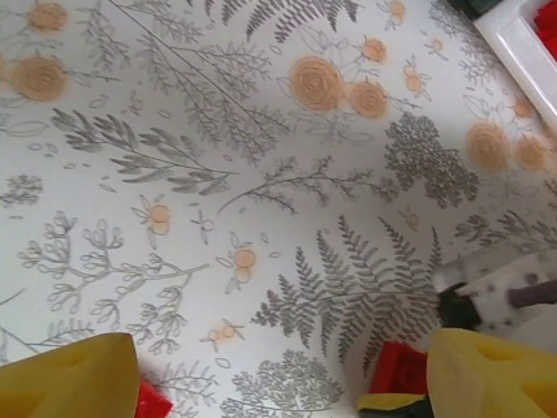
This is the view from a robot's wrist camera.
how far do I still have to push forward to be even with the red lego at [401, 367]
159 millimeters from the fingertips.
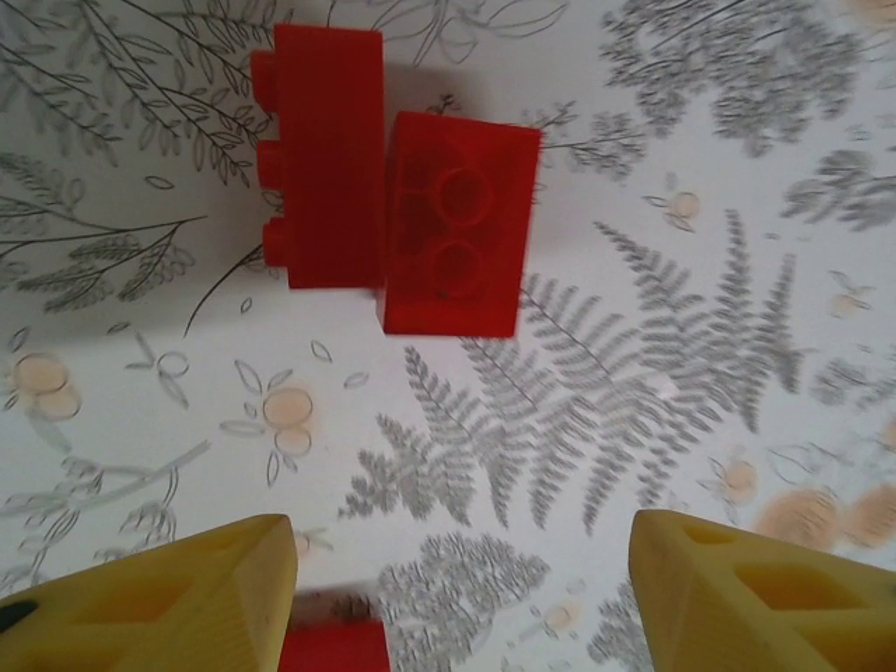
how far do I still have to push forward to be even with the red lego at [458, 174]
52 millimeters from the fingertips.
